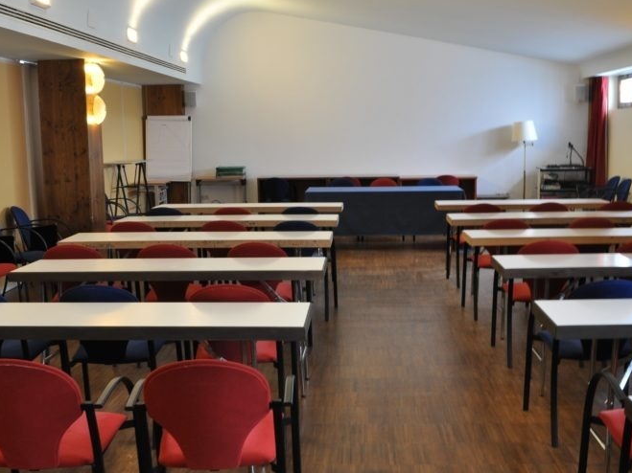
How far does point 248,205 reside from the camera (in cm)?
928

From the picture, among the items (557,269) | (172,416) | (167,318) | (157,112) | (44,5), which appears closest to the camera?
(172,416)

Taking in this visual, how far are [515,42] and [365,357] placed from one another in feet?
26.9

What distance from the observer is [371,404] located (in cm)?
454

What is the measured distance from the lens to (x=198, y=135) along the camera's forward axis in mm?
13850

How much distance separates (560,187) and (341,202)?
4448 mm

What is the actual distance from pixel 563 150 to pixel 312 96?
15.2ft

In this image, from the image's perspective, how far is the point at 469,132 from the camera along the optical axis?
13.5 meters

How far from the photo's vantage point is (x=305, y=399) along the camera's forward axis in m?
4.64

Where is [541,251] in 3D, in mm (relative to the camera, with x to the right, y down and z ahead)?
(1610, 107, 5339)

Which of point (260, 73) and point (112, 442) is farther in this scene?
point (260, 73)

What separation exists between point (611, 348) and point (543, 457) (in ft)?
2.39

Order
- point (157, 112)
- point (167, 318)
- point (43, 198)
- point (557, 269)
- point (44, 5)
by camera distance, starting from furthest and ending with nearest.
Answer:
point (157, 112), point (43, 198), point (44, 5), point (557, 269), point (167, 318)

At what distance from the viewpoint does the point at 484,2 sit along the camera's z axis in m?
9.31

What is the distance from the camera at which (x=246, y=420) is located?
267 centimetres

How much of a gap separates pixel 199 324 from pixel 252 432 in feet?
2.13

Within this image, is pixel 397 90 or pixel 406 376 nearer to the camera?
pixel 406 376

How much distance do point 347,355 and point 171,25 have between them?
7.25 metres

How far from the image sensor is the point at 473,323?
6.37 meters

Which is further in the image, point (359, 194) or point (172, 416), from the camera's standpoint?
point (359, 194)

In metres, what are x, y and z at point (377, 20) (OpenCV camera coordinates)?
(1.00, -3.54, 12.29)

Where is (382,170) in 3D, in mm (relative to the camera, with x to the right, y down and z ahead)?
(1208, -1197, 13669)

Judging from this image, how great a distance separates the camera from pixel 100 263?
5.16m
